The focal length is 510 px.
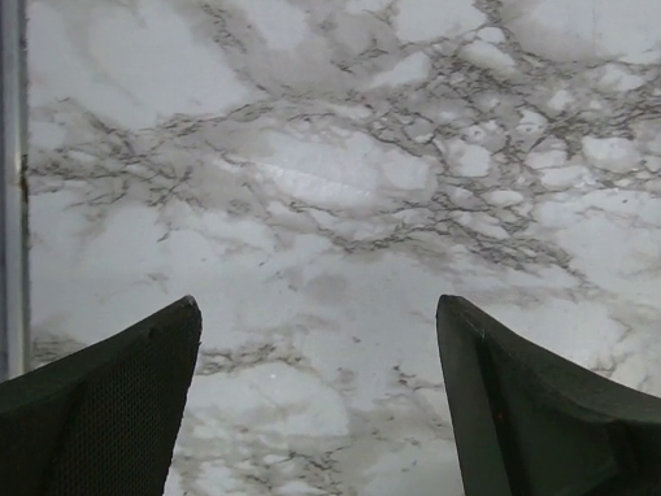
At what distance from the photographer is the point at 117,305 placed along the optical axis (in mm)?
341

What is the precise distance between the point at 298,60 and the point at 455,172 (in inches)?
4.88

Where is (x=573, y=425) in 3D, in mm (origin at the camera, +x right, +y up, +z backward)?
(32, -23, -65)

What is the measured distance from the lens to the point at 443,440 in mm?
342

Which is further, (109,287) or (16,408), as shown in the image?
(109,287)

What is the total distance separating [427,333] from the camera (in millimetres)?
337

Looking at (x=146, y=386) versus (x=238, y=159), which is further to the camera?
(x=238, y=159)

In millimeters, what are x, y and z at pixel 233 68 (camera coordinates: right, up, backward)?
(-62, 115, -327)

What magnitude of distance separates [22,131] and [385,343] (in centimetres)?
27.5

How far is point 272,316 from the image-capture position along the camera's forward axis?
0.34 metres

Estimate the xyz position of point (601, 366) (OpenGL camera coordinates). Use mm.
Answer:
(182, -80, -336)

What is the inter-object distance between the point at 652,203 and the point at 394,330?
19.0 centimetres

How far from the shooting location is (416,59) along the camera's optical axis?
323mm

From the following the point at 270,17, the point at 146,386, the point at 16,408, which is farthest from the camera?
the point at 270,17

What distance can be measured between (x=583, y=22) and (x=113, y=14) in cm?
30.2

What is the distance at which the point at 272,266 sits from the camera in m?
0.34

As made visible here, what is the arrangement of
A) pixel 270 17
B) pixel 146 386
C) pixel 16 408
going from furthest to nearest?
pixel 270 17, pixel 146 386, pixel 16 408

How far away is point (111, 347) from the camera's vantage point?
103mm

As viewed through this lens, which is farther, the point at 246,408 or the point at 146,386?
the point at 246,408

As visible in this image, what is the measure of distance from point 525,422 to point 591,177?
0.29 meters

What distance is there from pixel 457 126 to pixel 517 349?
25.1cm

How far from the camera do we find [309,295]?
337 mm

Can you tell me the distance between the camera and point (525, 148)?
1.069ft
